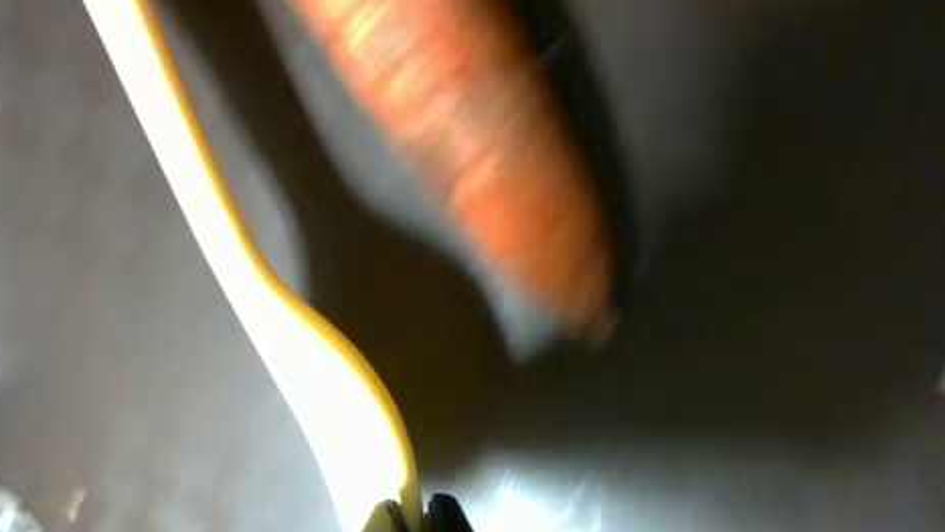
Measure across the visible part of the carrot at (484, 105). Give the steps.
Actual size ≈ 2.2 cm
Edge pixels: (409, 157), (538, 69)
Size in pixels = √((538 − 409)² + (157 − 69)²) = 156 px
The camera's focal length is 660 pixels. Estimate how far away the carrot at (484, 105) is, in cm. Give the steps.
Depth = focal length × actual size / size in pixels = 660 × 2.2 / 156 = 9.3 cm
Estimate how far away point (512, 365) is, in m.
0.101
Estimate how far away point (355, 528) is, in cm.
12.1
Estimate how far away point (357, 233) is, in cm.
10.6
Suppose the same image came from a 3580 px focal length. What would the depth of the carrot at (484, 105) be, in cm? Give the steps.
Depth = focal length × actual size / size in pixels = 3580 × 2.2 / 156 = 50.5 cm
